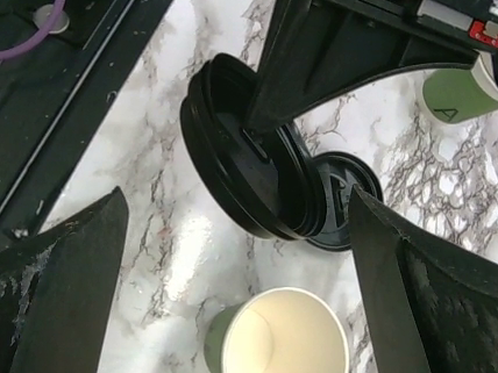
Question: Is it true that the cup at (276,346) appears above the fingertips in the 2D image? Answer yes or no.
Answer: No.

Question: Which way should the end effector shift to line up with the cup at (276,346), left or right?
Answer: Confirmed: right.

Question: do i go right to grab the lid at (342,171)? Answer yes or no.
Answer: Yes.

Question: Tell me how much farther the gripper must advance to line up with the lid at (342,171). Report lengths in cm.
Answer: 18.7 centimeters in the pointing direction.

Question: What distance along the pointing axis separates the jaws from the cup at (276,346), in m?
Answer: I'd say 0.038 meters.

